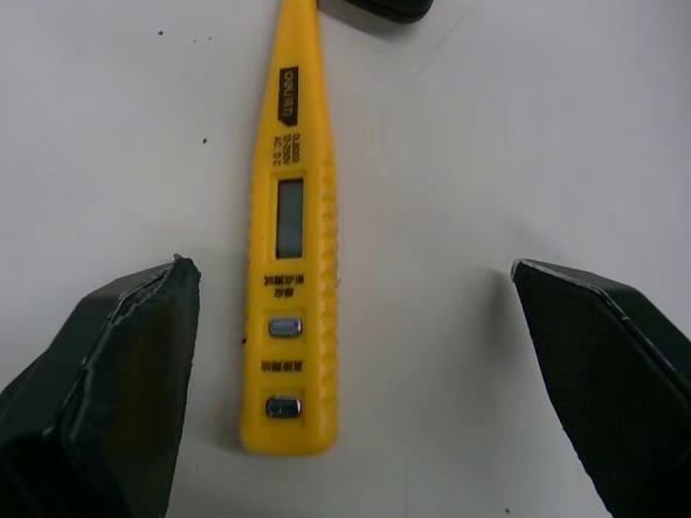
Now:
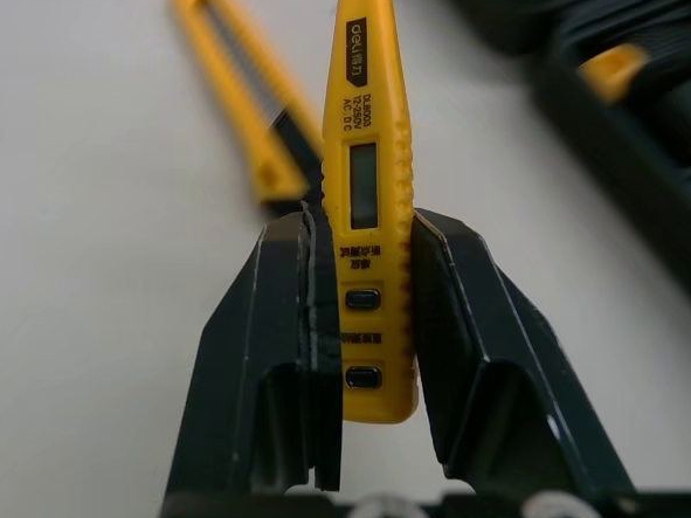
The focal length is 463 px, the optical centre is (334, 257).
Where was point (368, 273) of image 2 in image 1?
moved
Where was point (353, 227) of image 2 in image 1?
moved
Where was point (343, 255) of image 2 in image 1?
moved
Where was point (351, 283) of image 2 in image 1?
moved
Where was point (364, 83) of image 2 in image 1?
moved
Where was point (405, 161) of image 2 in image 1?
moved
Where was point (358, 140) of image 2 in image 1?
moved
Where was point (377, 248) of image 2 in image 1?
moved
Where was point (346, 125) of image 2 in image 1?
moved
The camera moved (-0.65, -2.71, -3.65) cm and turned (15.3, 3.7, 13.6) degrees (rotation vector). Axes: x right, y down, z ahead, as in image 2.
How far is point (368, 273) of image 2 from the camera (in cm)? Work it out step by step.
Match in image 1: it moved, so can't triangulate
Depth ~ 8.3 cm
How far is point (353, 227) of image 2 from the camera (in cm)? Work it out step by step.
Match in image 1: it moved, so can't triangulate
Depth ~ 8.5 cm
